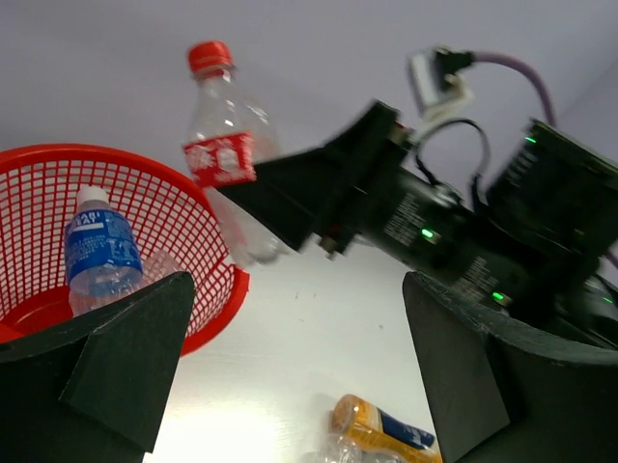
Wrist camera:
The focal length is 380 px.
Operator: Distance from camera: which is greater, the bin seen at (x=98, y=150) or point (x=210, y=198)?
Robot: the bin seen at (x=98, y=150)
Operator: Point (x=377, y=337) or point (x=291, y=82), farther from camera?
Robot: point (x=377, y=337)
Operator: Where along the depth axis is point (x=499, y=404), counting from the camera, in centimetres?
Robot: 7.3 cm
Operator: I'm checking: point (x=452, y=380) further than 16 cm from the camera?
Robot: no
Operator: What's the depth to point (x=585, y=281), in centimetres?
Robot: 21.3 cm
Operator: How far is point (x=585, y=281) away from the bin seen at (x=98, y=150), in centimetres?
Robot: 43.7 cm
